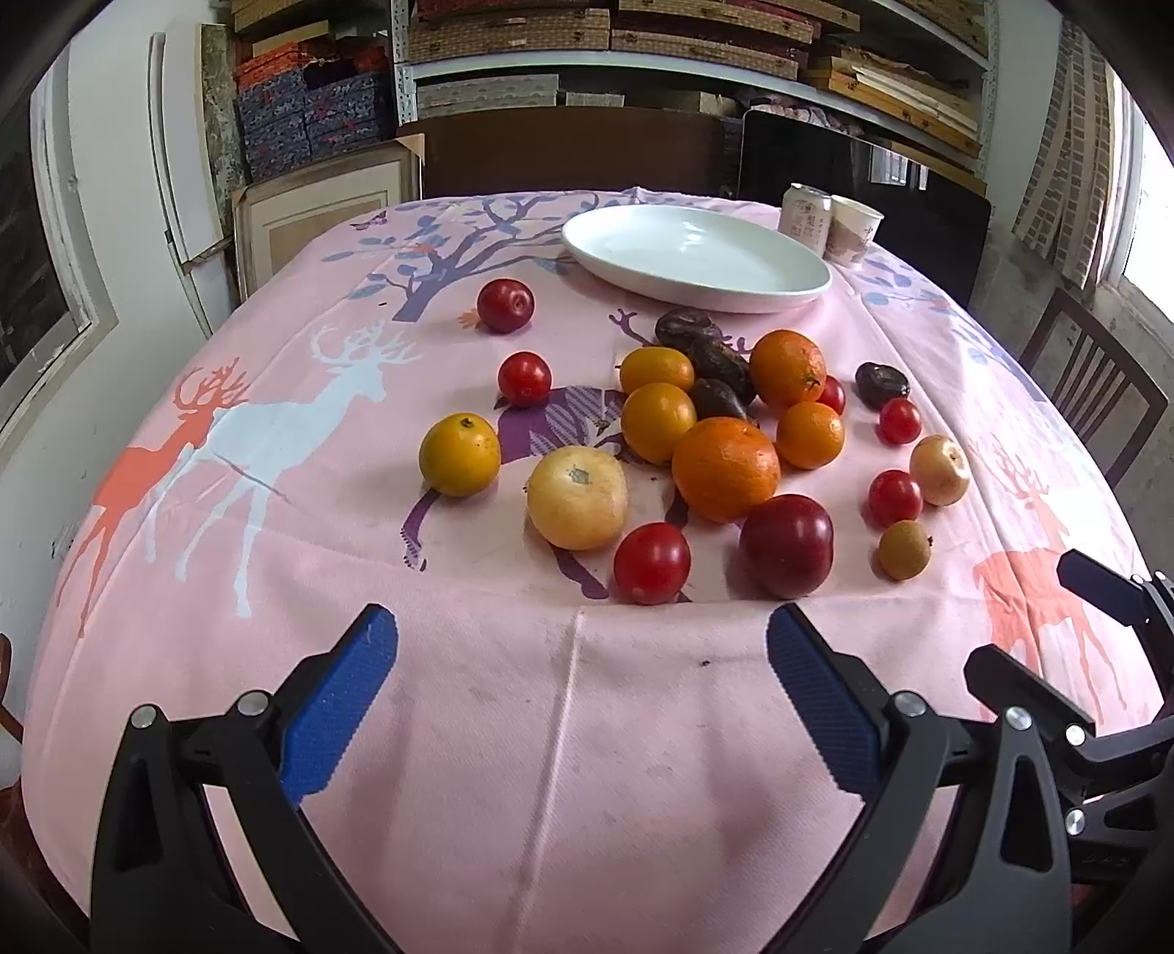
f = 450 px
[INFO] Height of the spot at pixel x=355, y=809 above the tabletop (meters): 0.00
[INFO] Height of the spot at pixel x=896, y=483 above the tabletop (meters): 0.02
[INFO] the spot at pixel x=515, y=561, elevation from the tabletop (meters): 0.00
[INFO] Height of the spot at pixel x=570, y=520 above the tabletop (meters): 0.02
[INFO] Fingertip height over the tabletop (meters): 0.03
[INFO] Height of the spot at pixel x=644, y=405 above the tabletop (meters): 0.03
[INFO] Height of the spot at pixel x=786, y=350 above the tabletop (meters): 0.04
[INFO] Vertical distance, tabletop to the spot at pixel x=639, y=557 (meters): 0.02
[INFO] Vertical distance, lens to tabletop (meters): 0.16
